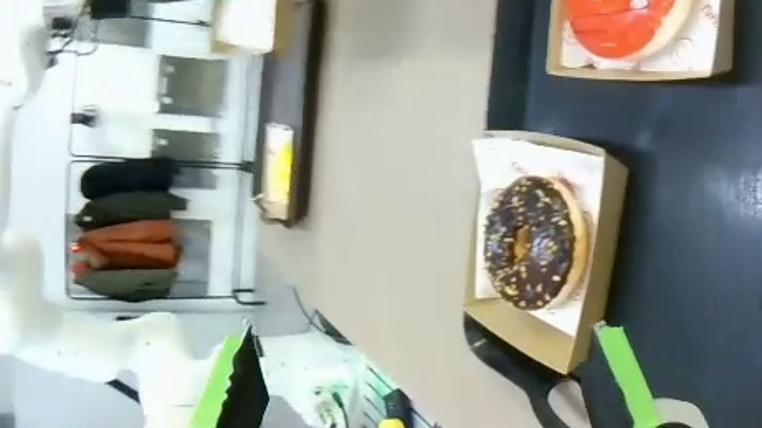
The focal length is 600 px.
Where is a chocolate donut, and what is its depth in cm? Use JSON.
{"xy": [534, 255], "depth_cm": 40.2}
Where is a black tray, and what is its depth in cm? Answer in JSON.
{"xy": [736, 159], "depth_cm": 29.7}
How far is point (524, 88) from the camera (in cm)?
45.9
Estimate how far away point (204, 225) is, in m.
4.310
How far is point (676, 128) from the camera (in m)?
0.334
